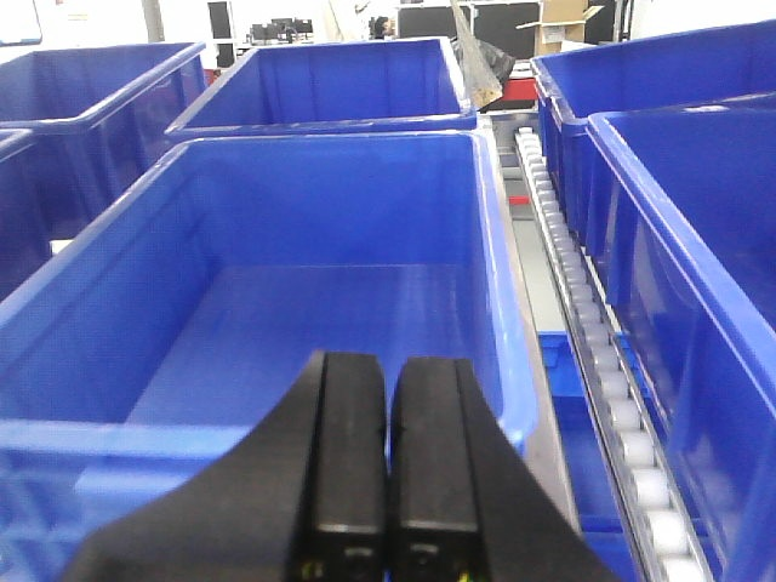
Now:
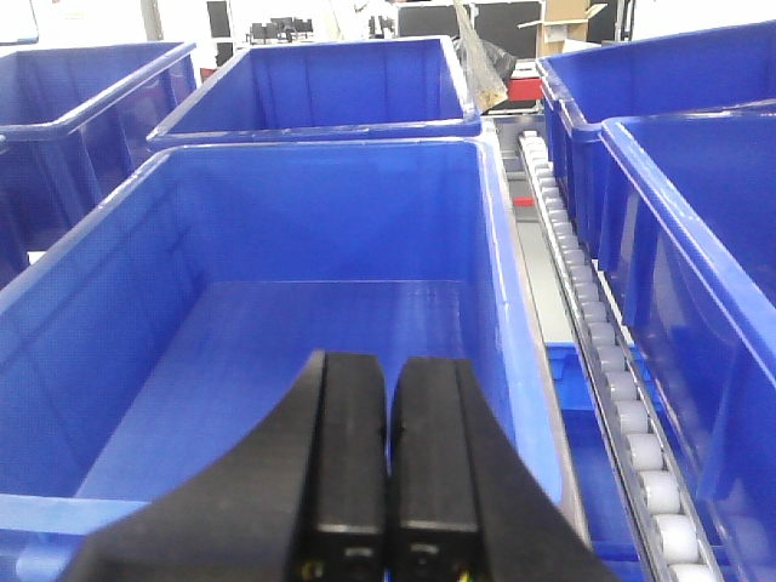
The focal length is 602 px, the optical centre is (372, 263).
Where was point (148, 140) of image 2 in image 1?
[166, 133]
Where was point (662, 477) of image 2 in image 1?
[639, 437]
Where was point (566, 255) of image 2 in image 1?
[557, 242]
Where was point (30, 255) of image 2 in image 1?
[54, 244]
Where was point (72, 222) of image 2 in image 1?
[94, 212]
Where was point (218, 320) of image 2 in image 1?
[232, 302]
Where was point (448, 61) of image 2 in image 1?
[446, 60]
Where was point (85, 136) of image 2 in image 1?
[105, 131]
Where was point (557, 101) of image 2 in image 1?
[548, 98]
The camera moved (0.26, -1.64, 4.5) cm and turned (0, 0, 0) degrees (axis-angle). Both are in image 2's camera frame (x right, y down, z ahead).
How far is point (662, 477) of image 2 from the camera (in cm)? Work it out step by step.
Match in image 1: (639, 437)
Lens distortion: small
Without the rotation = (639, 437) rotated by (0, 0, 0) degrees = (639, 437)
Disparity in y = 437 - 477 = -40 px
Pixels from centre = 437 - 263 = 174 px
Depth = (focal length · move down - pixels from centre · move ahead) / disparity = (602 · (-1.64) - 174 · 4.5) / (-40) = (-987.28 - 783) / (-40) = -1770.28 / (-40) = 44.3 cm
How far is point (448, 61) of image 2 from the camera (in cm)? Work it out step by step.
Match in image 1: (446, 60)
Lens distortion: small
Without the rotation = (446, 60) rotated by (0, 0, 0) degrees = (446, 60)
Disparity in x = 446 - 448 = -2 px, too small to triangulate
Depth ≈ 84.8 cm
